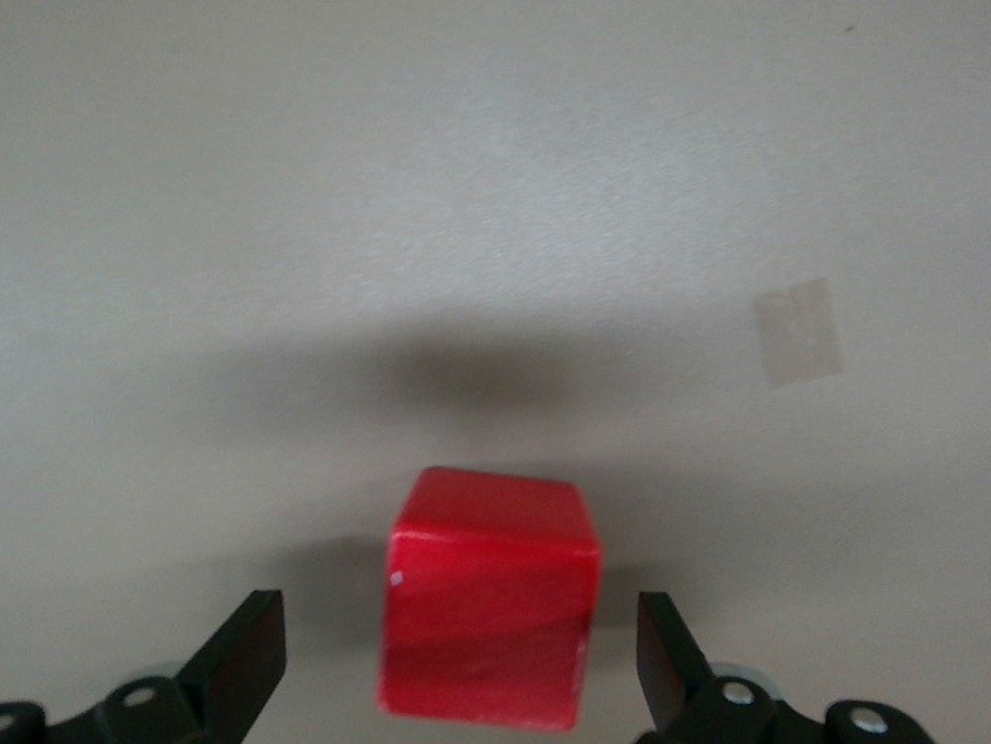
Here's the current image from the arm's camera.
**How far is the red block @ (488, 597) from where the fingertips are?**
0.025 m

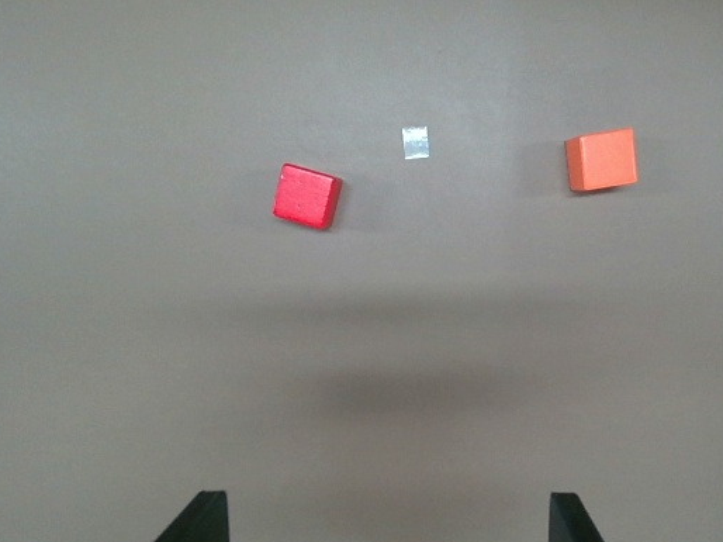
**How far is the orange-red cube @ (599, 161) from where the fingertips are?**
0.422 m

